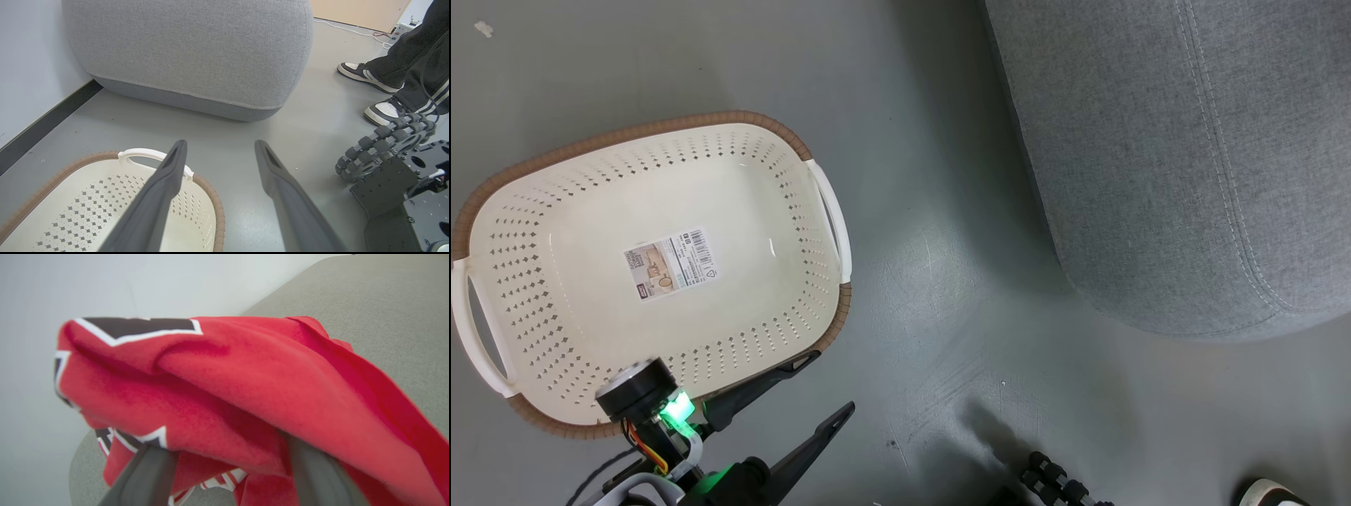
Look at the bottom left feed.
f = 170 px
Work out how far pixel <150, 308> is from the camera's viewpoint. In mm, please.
It's roughly 332mm from the lens.

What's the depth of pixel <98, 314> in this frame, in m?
Its depth is about 0.280m.

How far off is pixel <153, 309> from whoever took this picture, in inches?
13.2in from the camera.

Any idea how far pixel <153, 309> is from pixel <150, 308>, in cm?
It comes to 0.6cm.

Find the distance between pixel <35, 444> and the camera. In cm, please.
Close to 30.7cm.

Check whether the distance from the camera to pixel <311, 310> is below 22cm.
nope

